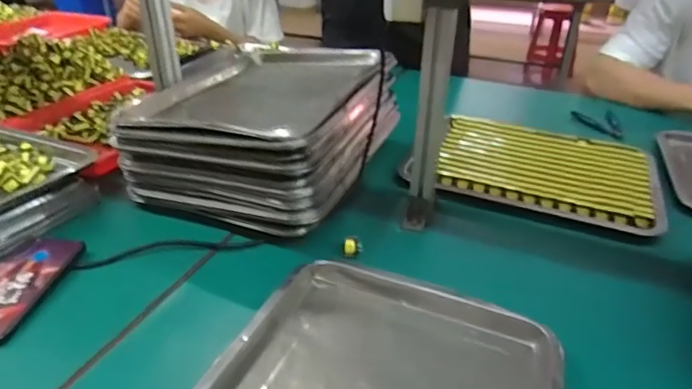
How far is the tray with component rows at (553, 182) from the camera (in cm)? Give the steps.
Edges: (439, 148), (664, 201)
Real size parallel to the image plane: about 38.3 cm
Apparent size = sqrt((664 - 439)^2 + (201 - 148)^2) = 231 px
Focal length: about 500 px
Depth = focal length * real size / apparent size = 500 * 38.3 / 231 = 82.9 cm
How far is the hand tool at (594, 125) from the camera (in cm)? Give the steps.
Edges: (570, 113), (623, 135)
Real size parallel to the image plane: about 11.6 cm
Apparent size = sqrt((623 - 570)^2 + (135 - 113)^2) = 57 px
Depth = focal length * real size / apparent size = 500 * 11.6 / 57 = 101.8 cm
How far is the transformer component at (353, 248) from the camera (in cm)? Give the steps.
Edges: (352, 236), (352, 257)
Real size parallel to the image plane: about 2.6 cm
Apparent size = 257 - 236 = 21 px
Depth = focal length * real size / apparent size = 500 * 2.6 / 21 = 61.9 cm
